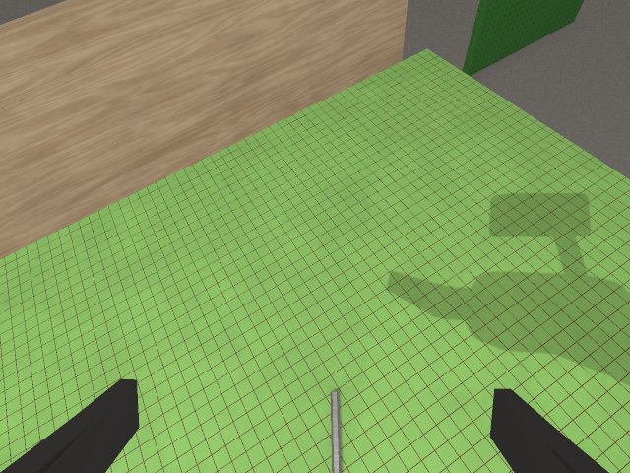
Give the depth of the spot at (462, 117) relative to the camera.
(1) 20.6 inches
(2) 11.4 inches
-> (1)
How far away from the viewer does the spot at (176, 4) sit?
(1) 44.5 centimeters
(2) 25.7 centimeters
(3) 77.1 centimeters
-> (1)
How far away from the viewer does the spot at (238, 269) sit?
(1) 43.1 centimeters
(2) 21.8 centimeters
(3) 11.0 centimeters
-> (1)
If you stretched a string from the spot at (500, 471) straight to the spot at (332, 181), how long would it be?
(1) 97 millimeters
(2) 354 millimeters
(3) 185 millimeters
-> (2)
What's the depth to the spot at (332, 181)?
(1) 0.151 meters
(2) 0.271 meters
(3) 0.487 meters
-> (3)
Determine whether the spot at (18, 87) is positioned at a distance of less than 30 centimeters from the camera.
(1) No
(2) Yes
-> (1)
